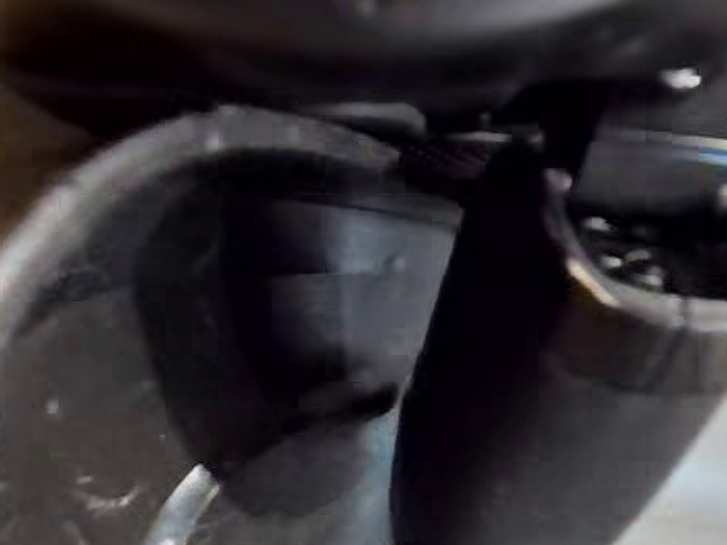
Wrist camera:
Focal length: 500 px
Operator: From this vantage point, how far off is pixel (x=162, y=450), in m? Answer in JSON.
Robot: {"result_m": 0.076}
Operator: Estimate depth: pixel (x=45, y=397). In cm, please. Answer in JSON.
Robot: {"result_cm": 6.3}
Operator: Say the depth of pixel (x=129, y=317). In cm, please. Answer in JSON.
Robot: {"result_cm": 6.8}
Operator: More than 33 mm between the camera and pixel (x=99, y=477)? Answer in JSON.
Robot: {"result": true}
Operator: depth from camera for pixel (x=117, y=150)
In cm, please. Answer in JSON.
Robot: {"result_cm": 5.9}
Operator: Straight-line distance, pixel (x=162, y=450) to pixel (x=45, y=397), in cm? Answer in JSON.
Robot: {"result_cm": 2.0}
